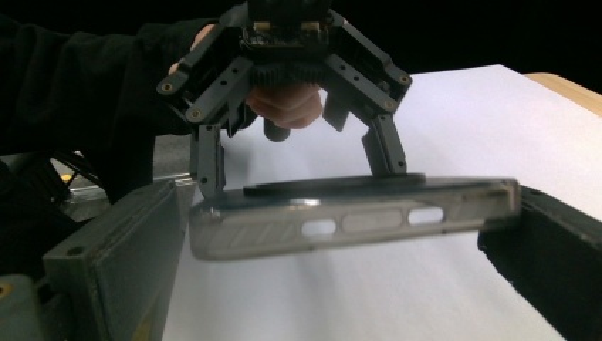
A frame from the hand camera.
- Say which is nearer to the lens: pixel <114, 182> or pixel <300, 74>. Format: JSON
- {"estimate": "pixel <300, 74>"}
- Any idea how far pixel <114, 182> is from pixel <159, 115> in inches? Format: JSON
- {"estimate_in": 8.9}
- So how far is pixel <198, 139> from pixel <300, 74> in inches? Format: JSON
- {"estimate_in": 2.9}
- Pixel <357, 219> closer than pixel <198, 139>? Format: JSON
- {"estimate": true}
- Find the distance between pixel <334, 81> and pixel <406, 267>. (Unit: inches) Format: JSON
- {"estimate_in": 6.0}
